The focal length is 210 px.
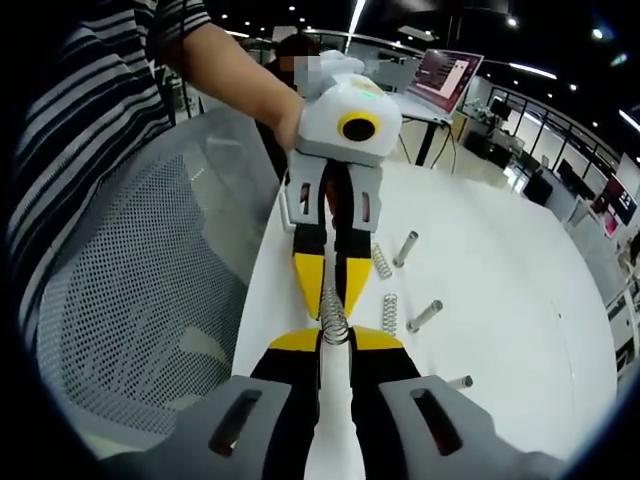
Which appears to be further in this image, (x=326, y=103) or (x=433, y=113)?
(x=433, y=113)

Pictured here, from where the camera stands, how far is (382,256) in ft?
0.921

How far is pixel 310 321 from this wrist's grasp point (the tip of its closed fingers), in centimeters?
9.5

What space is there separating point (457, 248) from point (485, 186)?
42.5 cm

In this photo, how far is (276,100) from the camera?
18.8 centimetres

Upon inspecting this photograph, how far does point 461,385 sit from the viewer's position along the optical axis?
0.120 m

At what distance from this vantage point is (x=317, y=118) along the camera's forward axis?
0.413 ft

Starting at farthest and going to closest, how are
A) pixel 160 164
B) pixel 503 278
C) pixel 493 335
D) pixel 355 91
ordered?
pixel 503 278 > pixel 493 335 > pixel 160 164 > pixel 355 91

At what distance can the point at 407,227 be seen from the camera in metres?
0.344

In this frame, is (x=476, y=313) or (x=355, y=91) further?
(x=476, y=313)

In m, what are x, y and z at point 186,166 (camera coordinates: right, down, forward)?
(-0.170, -0.085, 0.204)

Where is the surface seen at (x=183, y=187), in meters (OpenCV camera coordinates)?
(-0.168, -0.058, 0.201)

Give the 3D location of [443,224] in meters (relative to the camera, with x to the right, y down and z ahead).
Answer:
(0.223, -0.025, 0.365)

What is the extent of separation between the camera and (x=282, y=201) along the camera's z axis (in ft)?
0.514

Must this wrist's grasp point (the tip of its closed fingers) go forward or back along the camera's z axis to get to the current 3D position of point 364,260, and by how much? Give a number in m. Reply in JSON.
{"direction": "forward", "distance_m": 0.033}

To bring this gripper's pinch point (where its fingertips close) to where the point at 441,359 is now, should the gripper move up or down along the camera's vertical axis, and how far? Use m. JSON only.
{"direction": "down", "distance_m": 0.078}

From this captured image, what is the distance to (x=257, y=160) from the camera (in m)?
0.339

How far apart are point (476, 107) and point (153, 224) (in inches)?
232.45

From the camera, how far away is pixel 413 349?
0.197 metres

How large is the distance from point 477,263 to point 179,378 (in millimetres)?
452

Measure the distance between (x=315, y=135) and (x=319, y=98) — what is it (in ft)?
0.090

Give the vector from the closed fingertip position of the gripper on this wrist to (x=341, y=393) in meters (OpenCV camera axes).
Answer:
(0.009, 0.086, 0.035)

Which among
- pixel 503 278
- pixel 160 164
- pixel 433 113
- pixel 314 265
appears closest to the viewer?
pixel 314 265

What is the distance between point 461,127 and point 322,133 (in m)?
5.263

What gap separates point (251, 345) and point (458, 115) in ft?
17.557

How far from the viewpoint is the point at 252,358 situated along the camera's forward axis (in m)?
0.175

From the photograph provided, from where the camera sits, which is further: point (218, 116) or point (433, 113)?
point (433, 113)
